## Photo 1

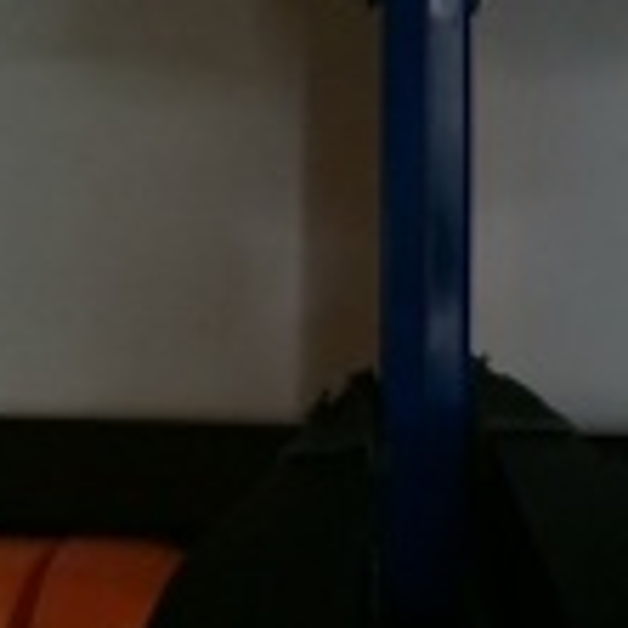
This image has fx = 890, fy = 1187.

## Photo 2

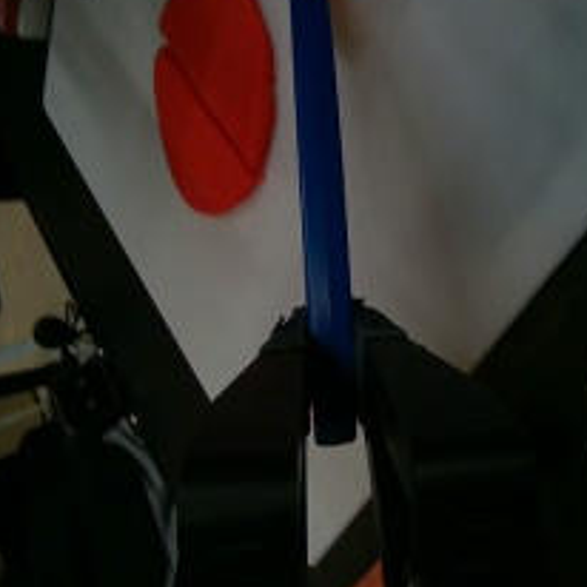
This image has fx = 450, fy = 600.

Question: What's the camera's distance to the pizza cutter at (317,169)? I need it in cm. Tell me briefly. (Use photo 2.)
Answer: Somewhere near 12.6 centimetres.

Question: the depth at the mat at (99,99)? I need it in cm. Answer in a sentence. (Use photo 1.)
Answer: Its depth is about 21.0 centimetres.

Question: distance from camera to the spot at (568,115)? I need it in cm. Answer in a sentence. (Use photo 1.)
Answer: It's roughly 19.2 centimetres from the lens.

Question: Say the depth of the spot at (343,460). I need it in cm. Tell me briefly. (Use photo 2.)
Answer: 24.8 centimetres, roughly.

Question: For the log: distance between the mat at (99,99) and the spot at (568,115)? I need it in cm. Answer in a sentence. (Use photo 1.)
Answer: It's about 10.8 centimetres.

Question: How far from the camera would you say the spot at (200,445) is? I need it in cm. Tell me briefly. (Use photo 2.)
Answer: Close to 7.9 centimetres.

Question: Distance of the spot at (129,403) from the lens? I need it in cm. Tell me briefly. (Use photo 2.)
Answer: Depth: 39.9 centimetres.

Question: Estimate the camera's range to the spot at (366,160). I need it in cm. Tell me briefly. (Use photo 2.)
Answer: About 21.2 centimetres.

